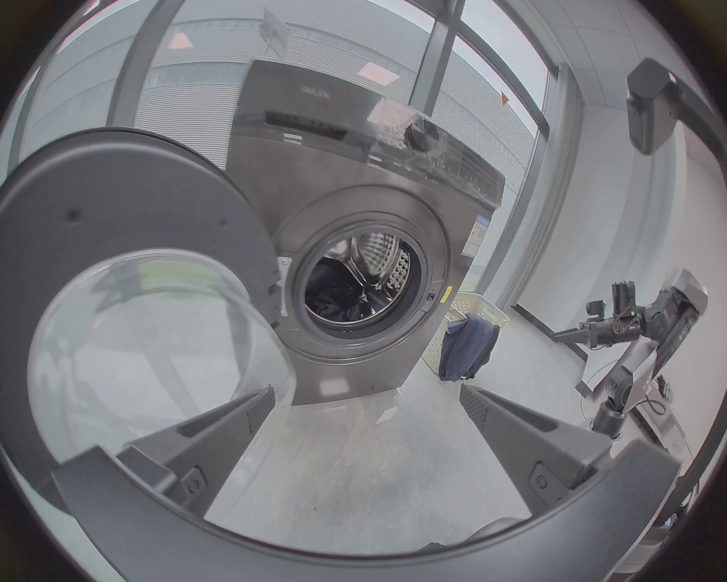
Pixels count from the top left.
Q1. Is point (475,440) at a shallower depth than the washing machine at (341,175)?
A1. No

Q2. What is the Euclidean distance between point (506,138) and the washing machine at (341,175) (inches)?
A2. Approx. 71.3 in

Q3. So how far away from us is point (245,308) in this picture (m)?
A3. Approx. 0.178 m

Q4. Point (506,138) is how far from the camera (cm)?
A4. Approx. 112.5 cm

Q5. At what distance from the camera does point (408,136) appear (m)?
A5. Approx. 0.267 m

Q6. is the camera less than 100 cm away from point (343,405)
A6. Yes

